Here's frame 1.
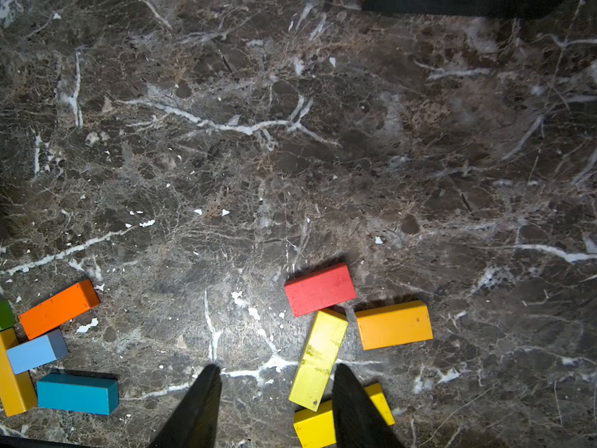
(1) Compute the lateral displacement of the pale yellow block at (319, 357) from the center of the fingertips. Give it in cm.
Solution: right by 4.1 cm
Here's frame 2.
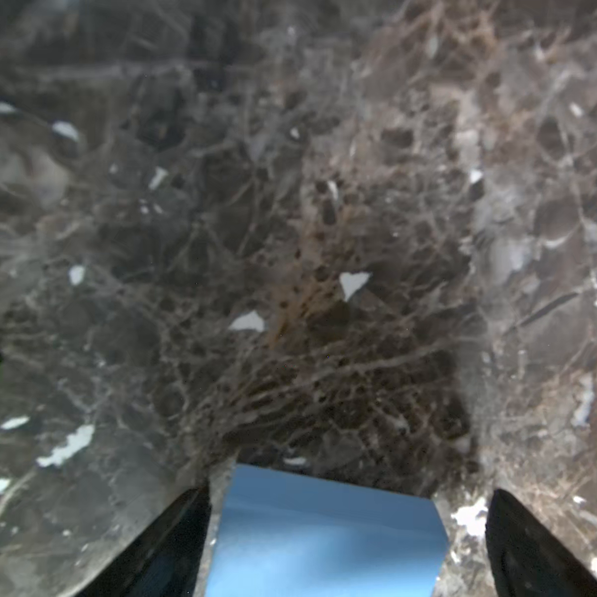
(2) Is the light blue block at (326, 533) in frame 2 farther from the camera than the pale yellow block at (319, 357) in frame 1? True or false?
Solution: false
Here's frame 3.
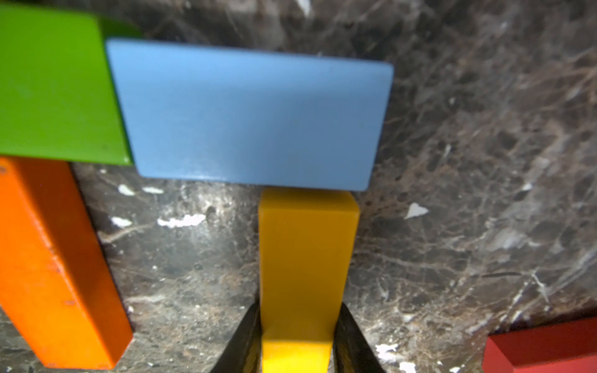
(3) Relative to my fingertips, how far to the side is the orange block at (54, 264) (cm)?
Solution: left by 7.7 cm
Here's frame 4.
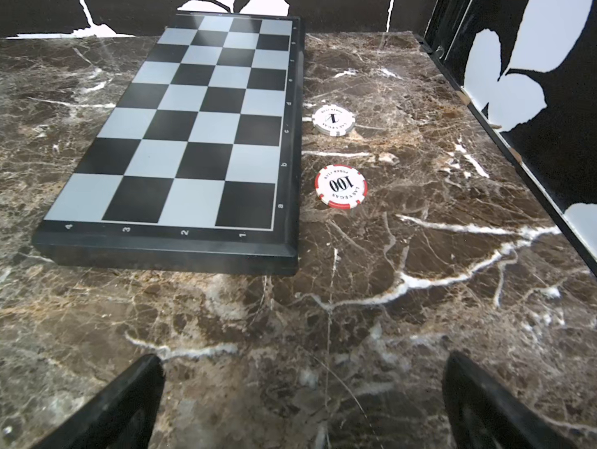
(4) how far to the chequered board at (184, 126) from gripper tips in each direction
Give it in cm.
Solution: left by 8.3 cm, up by 4.7 cm, forward by 13.9 cm
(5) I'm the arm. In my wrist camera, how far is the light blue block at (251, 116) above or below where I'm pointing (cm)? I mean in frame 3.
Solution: up by 8.0 cm
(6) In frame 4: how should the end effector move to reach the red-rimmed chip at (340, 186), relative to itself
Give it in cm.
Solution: right by 3.1 cm, up by 0.6 cm, forward by 13.3 cm
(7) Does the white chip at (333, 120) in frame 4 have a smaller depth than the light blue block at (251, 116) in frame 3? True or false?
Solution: false
